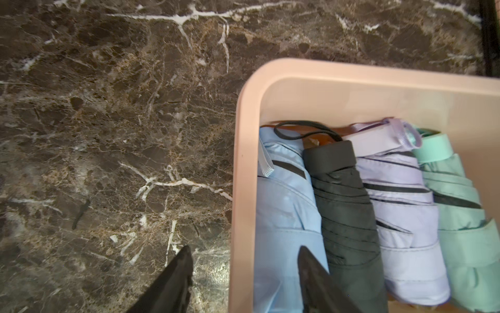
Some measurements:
Would a person facing the camera need to reach to their left to get the umbrella @ column 342, row 199? -> yes
If this photo were rotated 360 degrees, which side would the storage box @ column 339, row 95 be on, left or right? -> right
